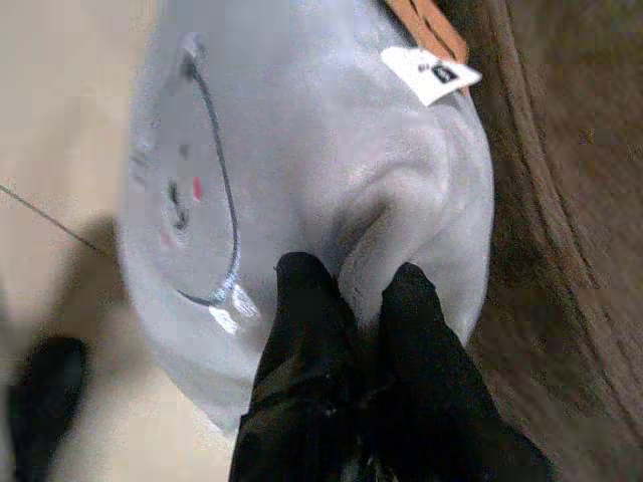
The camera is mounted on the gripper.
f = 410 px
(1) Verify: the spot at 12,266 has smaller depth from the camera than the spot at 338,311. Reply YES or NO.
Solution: NO.
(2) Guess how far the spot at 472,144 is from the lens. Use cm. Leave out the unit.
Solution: 11.2
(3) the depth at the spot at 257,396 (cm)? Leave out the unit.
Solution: 6.1
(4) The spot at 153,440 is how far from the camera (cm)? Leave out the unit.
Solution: 50.5
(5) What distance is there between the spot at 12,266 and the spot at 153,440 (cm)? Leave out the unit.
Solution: 28.5
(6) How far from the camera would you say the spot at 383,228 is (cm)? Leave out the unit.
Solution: 7.7
